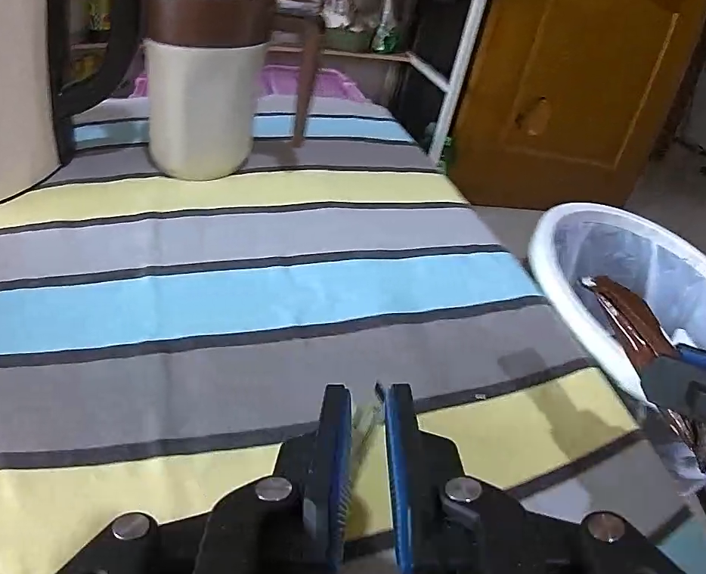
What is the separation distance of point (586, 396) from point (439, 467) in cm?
16.8

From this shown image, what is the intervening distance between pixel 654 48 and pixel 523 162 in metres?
0.615

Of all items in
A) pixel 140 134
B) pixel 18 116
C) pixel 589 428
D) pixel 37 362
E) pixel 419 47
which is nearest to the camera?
pixel 37 362

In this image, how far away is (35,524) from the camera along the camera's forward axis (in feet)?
0.402

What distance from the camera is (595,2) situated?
982 mm

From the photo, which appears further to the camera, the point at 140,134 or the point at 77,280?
the point at 140,134

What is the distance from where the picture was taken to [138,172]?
0.981ft

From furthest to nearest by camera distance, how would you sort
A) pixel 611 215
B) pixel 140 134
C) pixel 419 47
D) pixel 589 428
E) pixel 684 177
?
pixel 684 177 > pixel 419 47 > pixel 611 215 > pixel 140 134 > pixel 589 428

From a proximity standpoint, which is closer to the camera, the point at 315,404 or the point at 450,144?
the point at 315,404

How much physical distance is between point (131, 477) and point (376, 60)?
1.382 meters

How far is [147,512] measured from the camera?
14.0cm

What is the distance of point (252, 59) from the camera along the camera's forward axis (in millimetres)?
261

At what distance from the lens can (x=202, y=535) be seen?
73mm

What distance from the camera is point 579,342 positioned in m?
0.250

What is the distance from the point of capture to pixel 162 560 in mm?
67

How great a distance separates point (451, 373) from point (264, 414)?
90 mm

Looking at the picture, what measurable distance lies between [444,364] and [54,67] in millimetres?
312

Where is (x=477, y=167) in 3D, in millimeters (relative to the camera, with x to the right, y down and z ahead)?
(365, -351, 1303)

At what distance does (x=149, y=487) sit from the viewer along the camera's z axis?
0.147 meters

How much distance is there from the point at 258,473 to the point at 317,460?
85 mm

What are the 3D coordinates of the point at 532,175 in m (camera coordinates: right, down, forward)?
(0.566, -0.351, 1.364)

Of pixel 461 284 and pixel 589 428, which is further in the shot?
pixel 461 284

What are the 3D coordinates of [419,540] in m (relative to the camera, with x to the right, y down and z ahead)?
(0.011, 0.043, 0.071)
